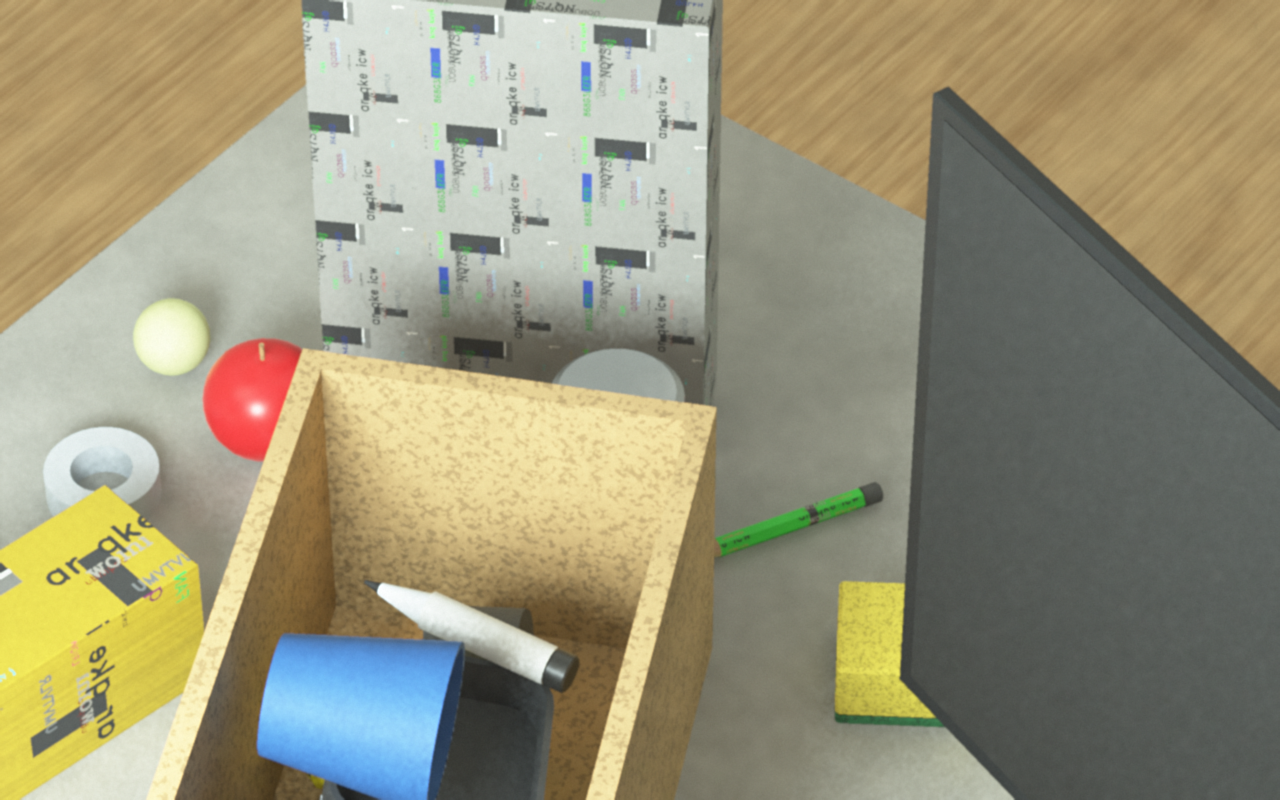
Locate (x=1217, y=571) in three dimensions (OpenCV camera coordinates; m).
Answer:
(0.234, 0.069, 2.020)

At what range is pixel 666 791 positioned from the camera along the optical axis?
2.363 metres

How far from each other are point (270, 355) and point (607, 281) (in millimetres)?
182

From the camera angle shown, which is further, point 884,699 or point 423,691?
point 884,699

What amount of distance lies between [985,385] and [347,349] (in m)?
0.506

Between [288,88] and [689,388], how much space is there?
1.590 m

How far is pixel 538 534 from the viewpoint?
7.924 ft

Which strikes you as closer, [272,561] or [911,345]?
[272,561]

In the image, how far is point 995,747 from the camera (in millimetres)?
2260

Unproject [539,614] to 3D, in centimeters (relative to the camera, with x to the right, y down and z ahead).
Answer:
(-4.9, 10.6, 245.7)

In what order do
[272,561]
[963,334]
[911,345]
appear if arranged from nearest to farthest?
[963,334], [272,561], [911,345]

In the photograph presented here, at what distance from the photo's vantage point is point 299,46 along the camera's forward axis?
13.438 feet

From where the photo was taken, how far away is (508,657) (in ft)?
7.527

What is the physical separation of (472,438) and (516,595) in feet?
0.357

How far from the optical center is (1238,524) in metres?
1.989

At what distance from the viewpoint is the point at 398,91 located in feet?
7.879

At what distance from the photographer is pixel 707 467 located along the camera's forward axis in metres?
2.343
